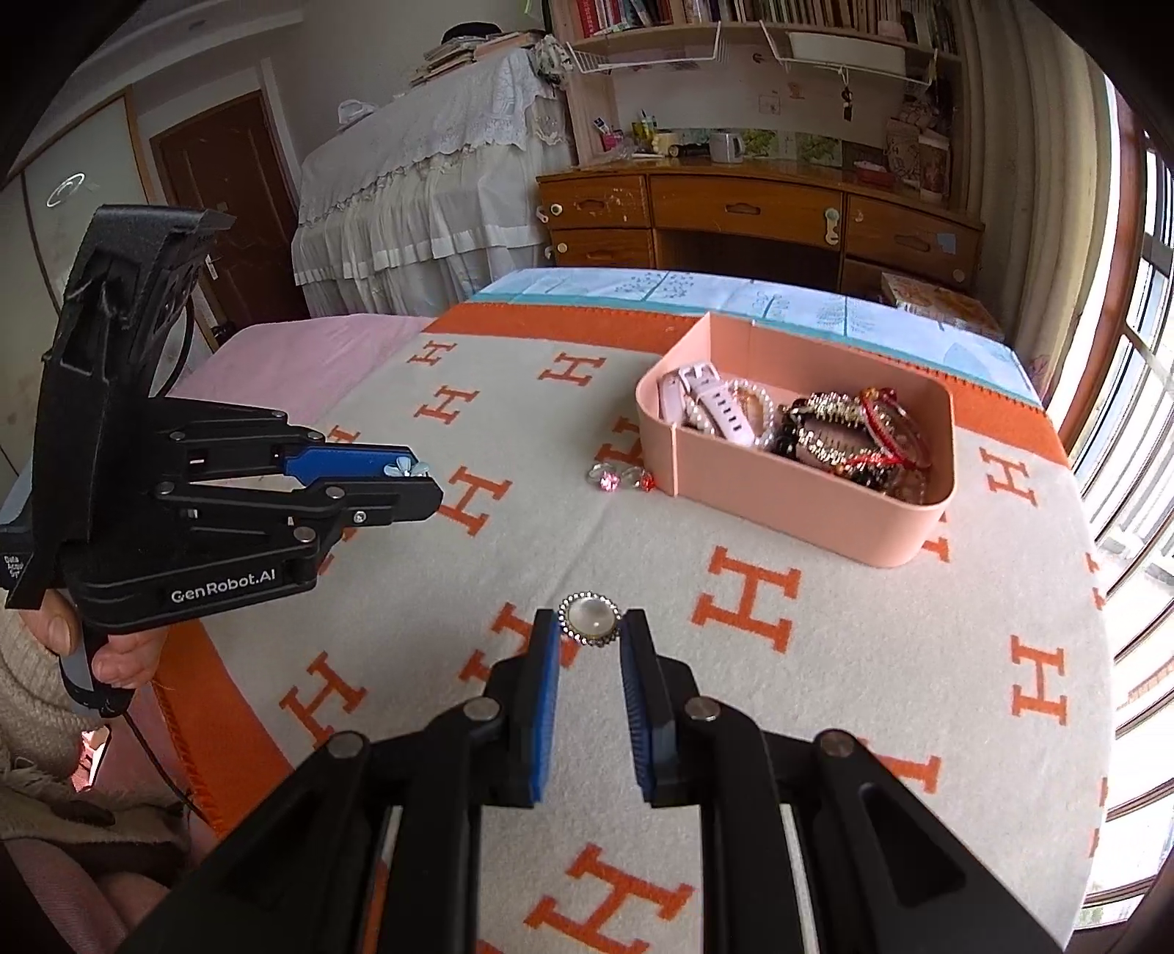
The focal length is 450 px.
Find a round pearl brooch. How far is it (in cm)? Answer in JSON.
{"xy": [589, 618], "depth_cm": 12.8}
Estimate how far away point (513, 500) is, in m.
0.26
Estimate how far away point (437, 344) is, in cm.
43.8
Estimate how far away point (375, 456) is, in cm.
17.5
